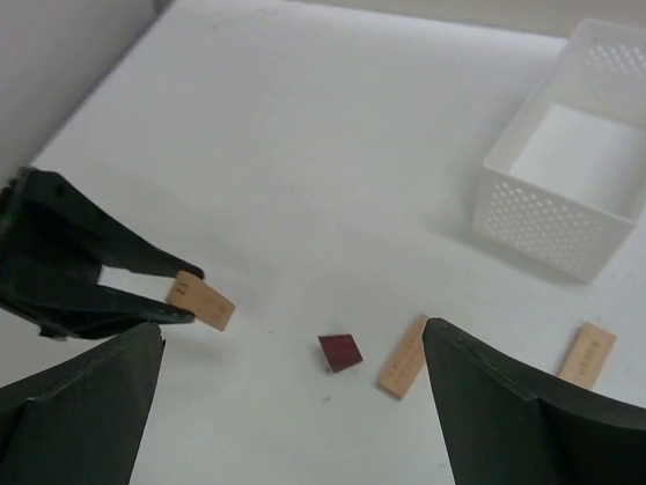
Would you say my fingertips are to the left of the white perforated box seen at (577, 164)?
Answer: Yes
Which way along the image's horizontal axis does the dark reddish-brown block seen at (343, 354) need to go to meet the white perforated box seen at (577, 164)? Reply with left or right.
Answer: Right
In the image, should the dark reddish-brown block seen at (343, 354) move up or down to reach the white perforated box seen at (577, 164)?
Answer: Up
Will the fingertips go beyond the white perforated box seen at (577, 164) if the gripper is pushed forward 50 cm?
Answer: Yes
